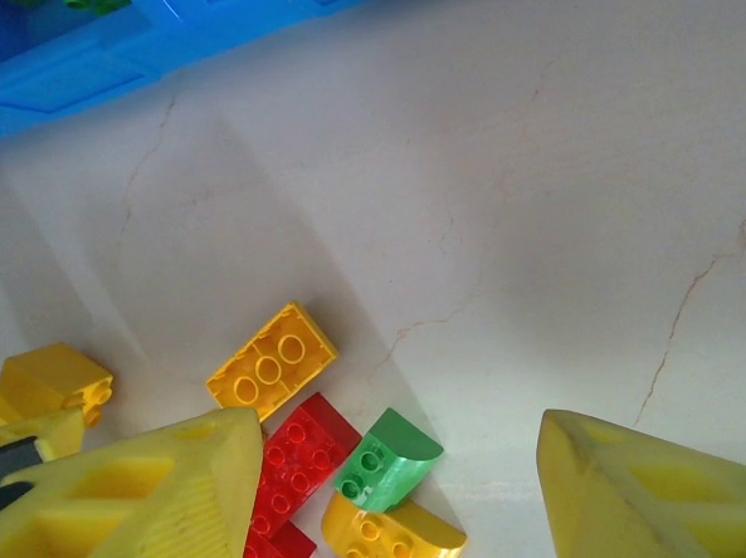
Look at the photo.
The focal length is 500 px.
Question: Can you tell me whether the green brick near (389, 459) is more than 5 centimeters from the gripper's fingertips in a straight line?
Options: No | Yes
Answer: Yes

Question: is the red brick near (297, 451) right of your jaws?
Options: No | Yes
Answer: No

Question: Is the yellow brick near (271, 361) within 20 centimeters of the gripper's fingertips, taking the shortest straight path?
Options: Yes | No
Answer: Yes

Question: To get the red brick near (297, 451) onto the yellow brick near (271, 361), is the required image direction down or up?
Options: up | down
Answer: up

